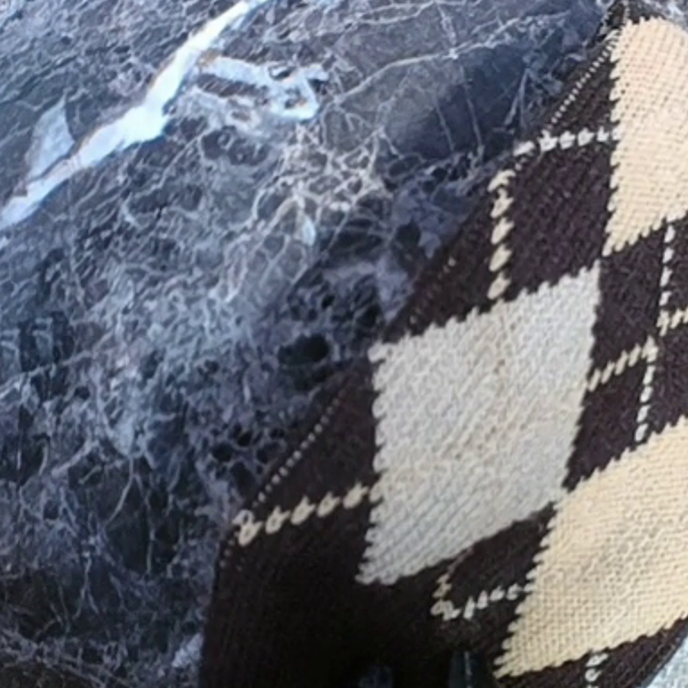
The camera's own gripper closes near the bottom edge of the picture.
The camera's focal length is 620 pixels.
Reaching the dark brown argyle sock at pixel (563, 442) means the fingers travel 0.8 inches right, 1.5 inches up and 0.4 inches forward.
